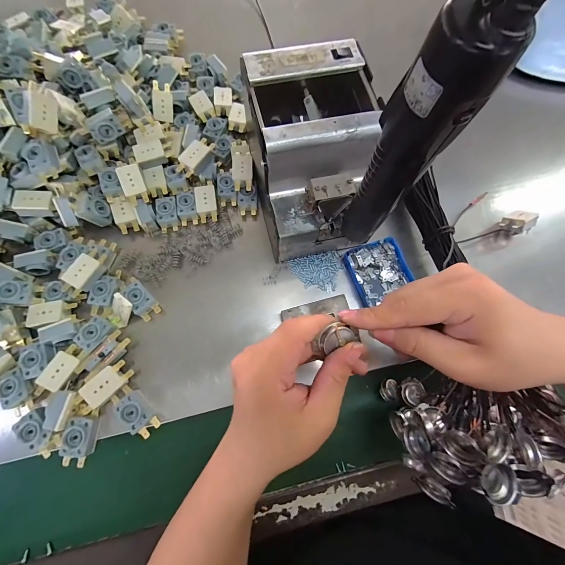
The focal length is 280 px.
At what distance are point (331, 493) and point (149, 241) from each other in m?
0.38

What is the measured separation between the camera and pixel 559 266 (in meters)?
0.61

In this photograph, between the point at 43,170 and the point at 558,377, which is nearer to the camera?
the point at 558,377

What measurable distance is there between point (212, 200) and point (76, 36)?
33.7 centimetres

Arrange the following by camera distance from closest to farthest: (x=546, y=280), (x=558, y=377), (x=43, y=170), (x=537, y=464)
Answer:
(x=558, y=377), (x=537, y=464), (x=43, y=170), (x=546, y=280)

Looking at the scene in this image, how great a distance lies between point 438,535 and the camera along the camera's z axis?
251 millimetres

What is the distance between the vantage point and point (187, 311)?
0.35 meters

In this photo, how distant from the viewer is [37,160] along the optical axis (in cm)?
32.2

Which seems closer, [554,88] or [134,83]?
[134,83]

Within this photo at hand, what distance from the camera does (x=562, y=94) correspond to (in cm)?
49.1

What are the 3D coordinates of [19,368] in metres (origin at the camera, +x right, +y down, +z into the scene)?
(-0.291, 0.095, 0.305)

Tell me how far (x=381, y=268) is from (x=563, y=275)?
0.55 metres

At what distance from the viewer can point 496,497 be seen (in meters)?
0.19

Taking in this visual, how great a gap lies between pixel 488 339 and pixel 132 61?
0.55m

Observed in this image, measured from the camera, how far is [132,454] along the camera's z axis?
1.064 feet

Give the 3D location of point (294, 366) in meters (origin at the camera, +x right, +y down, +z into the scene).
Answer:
(0.007, 0.053, 0.173)

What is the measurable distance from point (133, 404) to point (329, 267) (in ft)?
0.91

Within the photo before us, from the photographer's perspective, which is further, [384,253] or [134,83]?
[134,83]

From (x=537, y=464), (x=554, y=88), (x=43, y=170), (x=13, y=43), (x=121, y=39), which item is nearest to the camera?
(x=537, y=464)

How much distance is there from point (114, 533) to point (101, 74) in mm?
562

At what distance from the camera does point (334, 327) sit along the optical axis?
0.607 feet

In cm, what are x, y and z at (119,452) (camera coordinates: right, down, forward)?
(-18.7, 19.5, 31.8)

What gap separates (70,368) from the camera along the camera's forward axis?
12.07 inches
